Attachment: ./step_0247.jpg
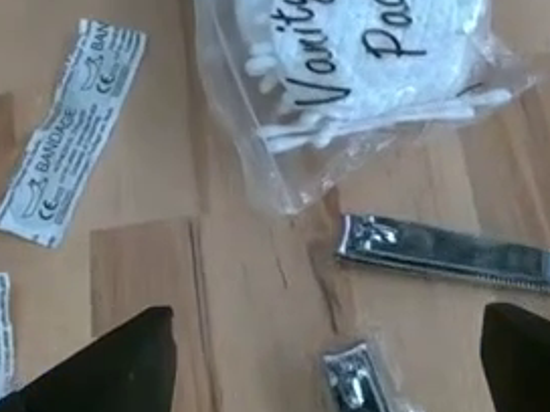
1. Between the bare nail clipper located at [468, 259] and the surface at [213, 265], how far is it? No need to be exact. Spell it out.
eight centimetres
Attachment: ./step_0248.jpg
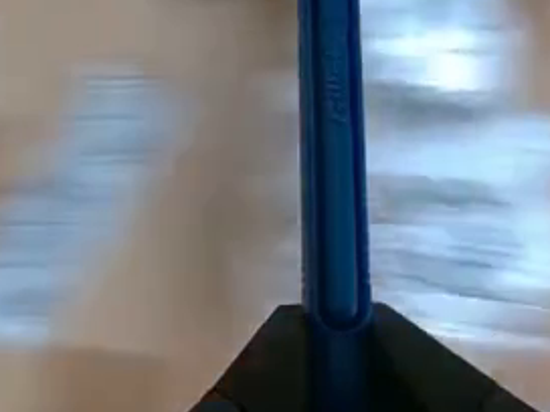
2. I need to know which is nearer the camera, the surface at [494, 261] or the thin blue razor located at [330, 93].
the thin blue razor located at [330, 93]
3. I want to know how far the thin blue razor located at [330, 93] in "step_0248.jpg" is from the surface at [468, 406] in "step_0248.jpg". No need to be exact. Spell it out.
five centimetres
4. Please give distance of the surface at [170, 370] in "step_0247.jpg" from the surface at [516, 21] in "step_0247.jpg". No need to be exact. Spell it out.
nineteen centimetres
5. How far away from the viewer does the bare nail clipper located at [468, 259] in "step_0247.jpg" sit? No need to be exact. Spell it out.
twenty centimetres
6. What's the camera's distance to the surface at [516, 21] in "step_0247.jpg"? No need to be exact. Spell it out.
twenty-four centimetres
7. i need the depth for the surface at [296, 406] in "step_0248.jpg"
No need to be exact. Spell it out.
seven centimetres
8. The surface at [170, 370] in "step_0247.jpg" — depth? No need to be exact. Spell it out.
ten centimetres
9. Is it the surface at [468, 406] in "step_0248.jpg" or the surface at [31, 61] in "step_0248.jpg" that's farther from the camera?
the surface at [31, 61] in "step_0248.jpg"
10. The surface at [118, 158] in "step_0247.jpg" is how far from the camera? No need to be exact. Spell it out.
twenty-four centimetres
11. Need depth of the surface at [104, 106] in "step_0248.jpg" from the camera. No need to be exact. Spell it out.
twenty centimetres
